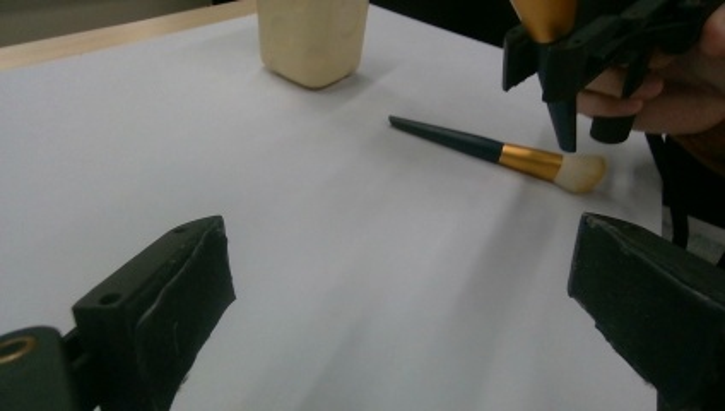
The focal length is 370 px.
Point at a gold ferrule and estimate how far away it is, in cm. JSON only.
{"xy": [537, 163], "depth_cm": 29.6}
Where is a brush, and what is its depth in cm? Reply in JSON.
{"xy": [570, 170], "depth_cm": 28.8}
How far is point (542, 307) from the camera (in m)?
0.211
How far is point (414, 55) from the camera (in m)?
0.454
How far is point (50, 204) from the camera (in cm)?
21.3
